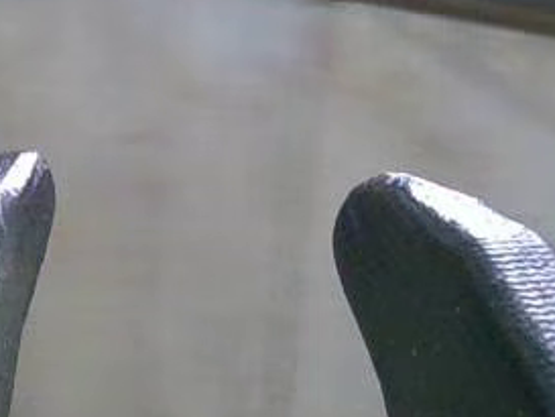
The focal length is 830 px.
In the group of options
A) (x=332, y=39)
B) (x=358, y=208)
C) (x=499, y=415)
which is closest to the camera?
(x=499, y=415)

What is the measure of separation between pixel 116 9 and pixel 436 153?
235 millimetres

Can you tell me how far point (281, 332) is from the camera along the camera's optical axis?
661 mm

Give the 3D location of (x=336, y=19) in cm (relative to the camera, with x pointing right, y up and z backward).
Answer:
(3.4, 11.2, -49.5)

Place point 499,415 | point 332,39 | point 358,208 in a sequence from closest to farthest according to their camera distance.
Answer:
1. point 499,415
2. point 358,208
3. point 332,39

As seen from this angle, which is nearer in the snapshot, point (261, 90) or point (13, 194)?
point (13, 194)

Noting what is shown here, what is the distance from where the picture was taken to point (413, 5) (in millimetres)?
466

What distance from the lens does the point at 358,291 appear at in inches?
4.03

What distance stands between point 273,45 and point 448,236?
17.95 inches

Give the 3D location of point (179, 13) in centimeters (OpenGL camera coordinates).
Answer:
(-6.5, 13.0, -54.2)

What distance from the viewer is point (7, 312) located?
7.4 cm

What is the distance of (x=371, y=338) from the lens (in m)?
0.100

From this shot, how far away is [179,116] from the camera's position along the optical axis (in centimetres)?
59.1

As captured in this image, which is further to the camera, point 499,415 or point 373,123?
point 373,123

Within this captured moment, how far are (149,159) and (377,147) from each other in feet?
0.605

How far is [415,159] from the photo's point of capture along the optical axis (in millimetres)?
525

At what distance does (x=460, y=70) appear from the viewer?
481 millimetres

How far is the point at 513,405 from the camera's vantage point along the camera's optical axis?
71 mm

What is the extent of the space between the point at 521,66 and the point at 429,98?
0.182ft

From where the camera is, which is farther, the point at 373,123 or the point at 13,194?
the point at 373,123

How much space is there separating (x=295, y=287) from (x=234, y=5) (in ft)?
0.718

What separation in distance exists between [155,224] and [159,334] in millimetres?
121

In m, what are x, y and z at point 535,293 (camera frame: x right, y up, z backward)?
(0.021, -0.007, -0.074)
